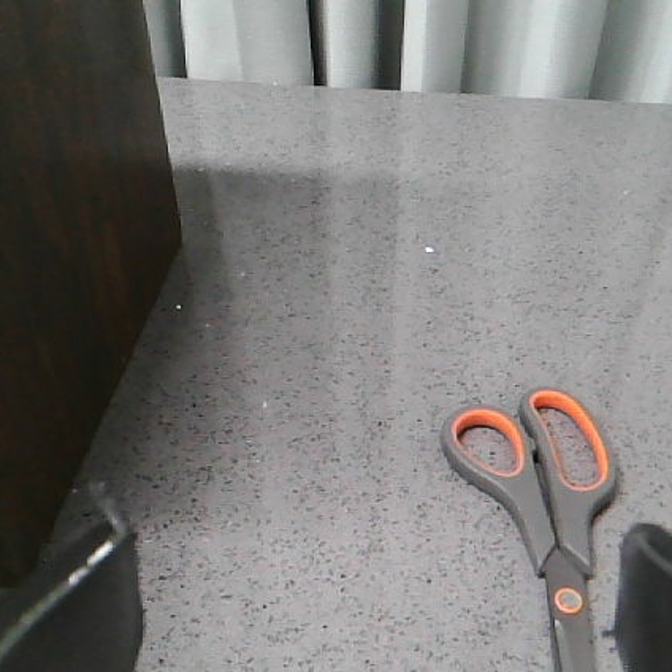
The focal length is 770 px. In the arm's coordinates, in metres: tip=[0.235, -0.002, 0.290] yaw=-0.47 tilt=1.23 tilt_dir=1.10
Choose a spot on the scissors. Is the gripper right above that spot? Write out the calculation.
Scissors: at (553, 511)
Where the gripper would land: below the picture
Error right in the picture ~ 0.069 m
Error up in the picture ~ 0.145 m
Picture right, in the arm's axes = (cos(yaw), sin(yaw)) = (cos(-0.47), sin(-0.47)) = (0.892, -0.453)
Picture up, in the arm's axes = (-sin(yaw), cos(yaw)) = (0.453, 0.892)
Move = error right * picture right + error up * picture up = 0.069 * (0.892, -0.453) + 0.145 * (0.453, 0.892) = (0.127, 0.098) m
Goal = tip + move = (0.235, -0.002) + (0.127, 0.098) = (0.362, 0.096) m
Length of the move = sqrt(0.127**2 + 0.098**2) = 0.160 m
Lined up (within 0.02 m)? 0.160 >= 0.02, so no
